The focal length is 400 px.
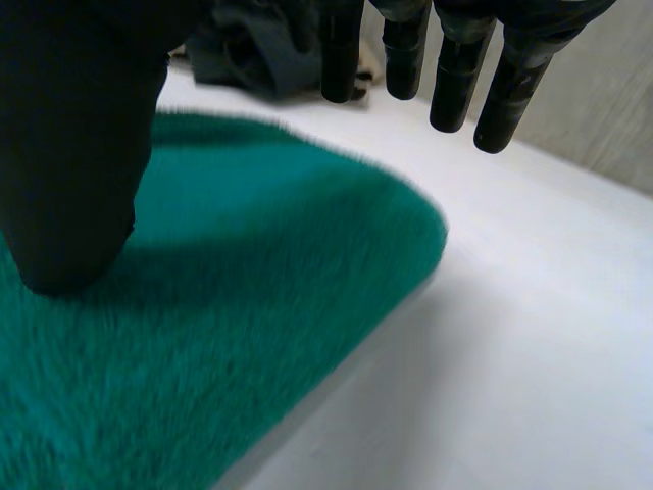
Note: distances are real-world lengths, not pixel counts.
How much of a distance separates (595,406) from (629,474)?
3.0 cm

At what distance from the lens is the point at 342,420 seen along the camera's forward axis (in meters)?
0.147

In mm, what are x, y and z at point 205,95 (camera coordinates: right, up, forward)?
(-129, 161, 440)

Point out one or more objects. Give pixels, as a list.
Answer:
- green towel (225, 327)

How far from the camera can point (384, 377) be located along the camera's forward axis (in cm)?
16.7

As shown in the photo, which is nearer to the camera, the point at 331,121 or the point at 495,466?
the point at 495,466

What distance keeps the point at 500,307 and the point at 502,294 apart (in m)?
0.014

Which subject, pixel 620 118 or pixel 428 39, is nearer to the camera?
pixel 620 118

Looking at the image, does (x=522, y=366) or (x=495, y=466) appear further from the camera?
(x=522, y=366)

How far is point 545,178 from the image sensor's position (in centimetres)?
46.9

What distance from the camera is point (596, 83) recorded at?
53.3cm

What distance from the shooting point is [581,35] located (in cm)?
53.2

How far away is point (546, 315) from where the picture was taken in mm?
230

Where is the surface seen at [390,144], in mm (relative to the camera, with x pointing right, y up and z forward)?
(73, 106, 437)

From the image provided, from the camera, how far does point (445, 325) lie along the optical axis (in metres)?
0.204

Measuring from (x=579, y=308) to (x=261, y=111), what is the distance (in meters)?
0.346

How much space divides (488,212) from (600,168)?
13.18 inches

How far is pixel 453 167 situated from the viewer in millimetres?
419
